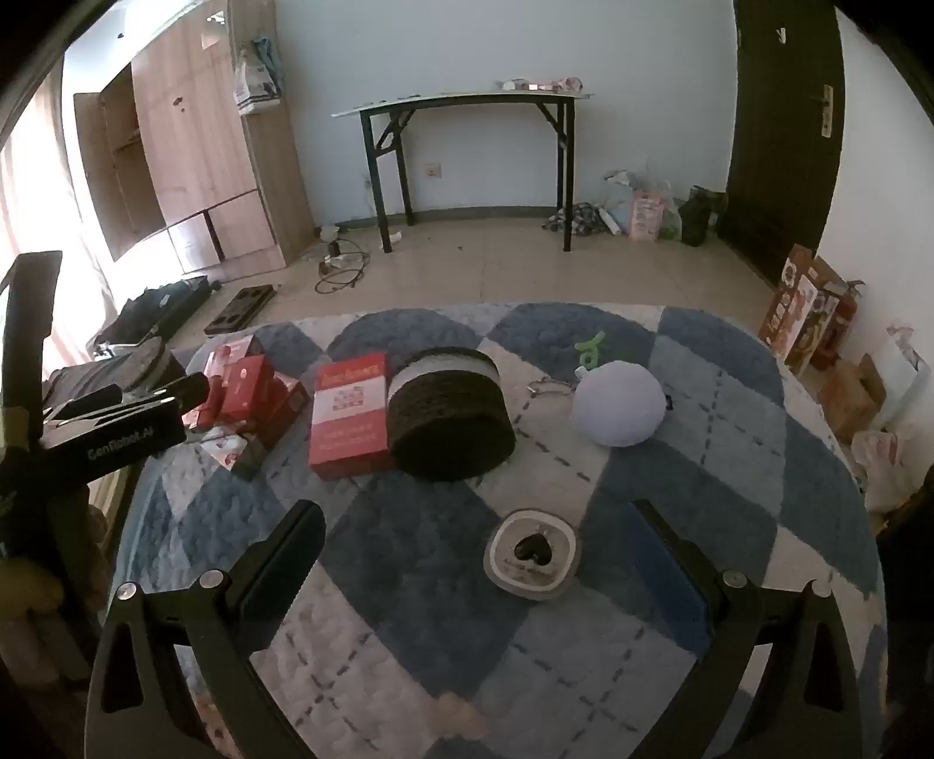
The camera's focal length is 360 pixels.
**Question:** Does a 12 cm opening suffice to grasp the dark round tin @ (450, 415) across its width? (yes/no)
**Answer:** Yes.

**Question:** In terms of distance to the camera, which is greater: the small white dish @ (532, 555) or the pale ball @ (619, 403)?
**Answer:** The pale ball.

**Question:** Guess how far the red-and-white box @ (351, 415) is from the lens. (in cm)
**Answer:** Around 24.9 cm.

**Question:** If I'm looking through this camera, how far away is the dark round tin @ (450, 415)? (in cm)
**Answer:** Around 18.3 cm.

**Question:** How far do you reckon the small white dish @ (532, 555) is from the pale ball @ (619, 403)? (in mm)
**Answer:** Around 113 mm.

